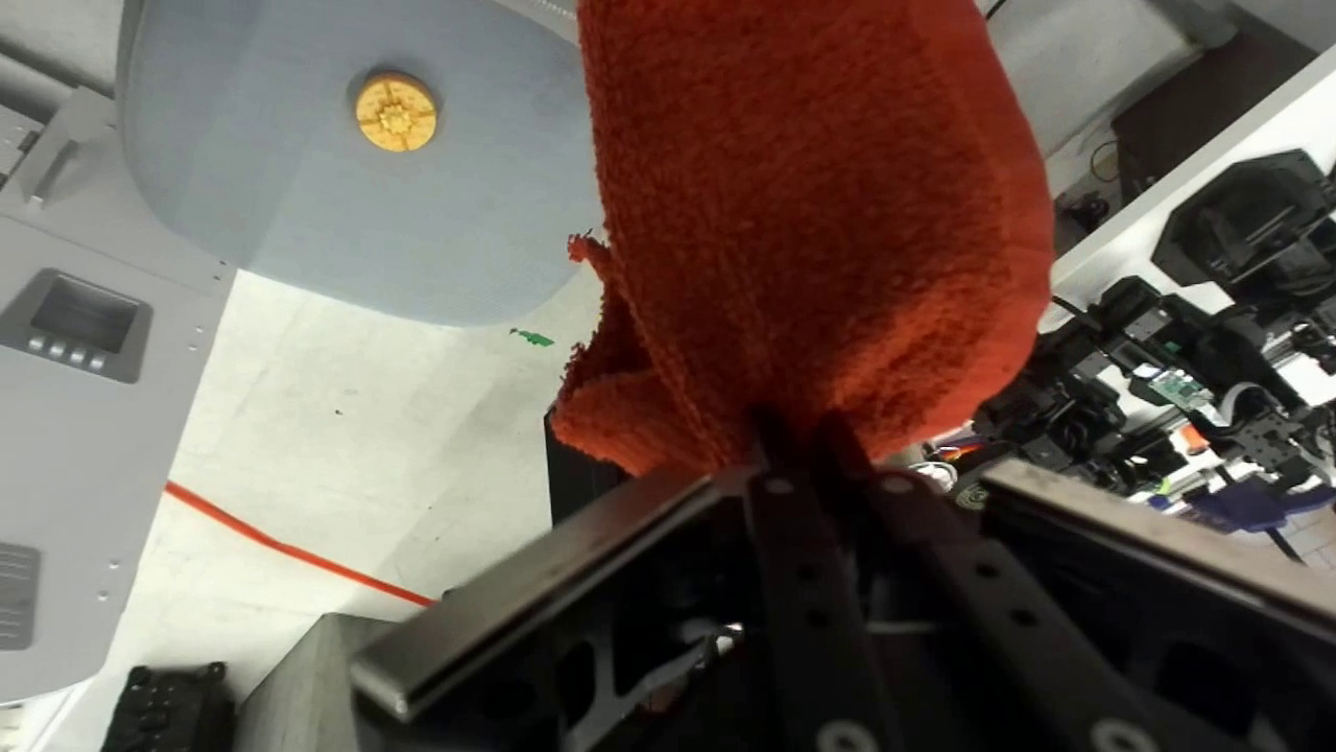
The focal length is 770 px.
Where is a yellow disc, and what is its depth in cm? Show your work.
Position in the image: (397, 108)
Opposite edges: (355, 112), (436, 112)
Apparent size = 436 - 355 = 81 px
Real size ~ 7.4 cm
Distance = focal length * real size / apparent size = 770 * 7.4 / 81 = 70.3 cm
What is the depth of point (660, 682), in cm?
11.3
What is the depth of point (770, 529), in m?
0.11
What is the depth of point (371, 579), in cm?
212.9
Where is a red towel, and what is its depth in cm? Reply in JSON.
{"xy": [822, 264], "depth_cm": 16.6}
